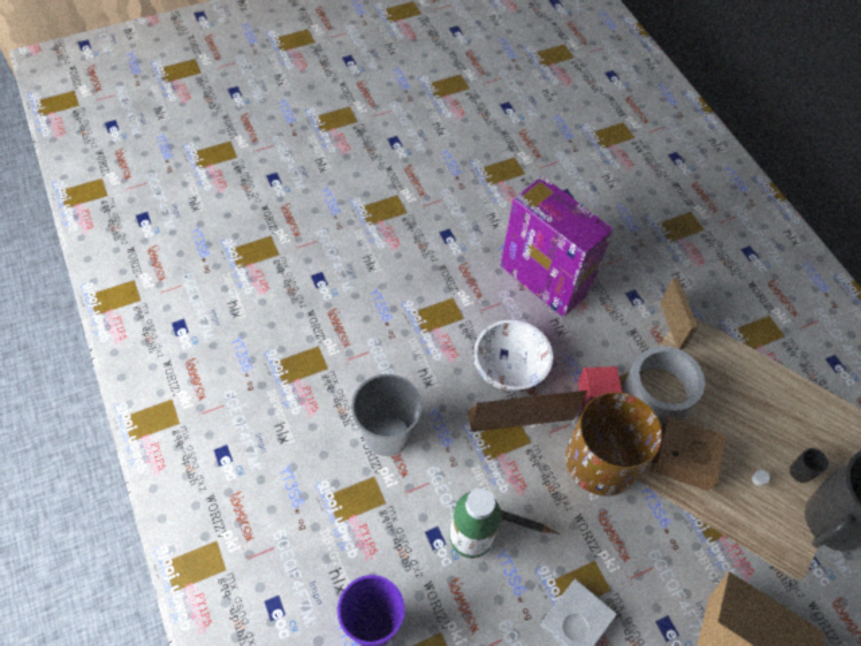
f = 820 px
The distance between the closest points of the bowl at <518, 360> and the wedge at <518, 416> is 1.5 cm.
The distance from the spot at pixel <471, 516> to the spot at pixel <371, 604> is 16.8 cm.
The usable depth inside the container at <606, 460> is 9.2 cm.
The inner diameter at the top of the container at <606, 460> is 9.4 cm.
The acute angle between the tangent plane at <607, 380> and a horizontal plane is 0°.
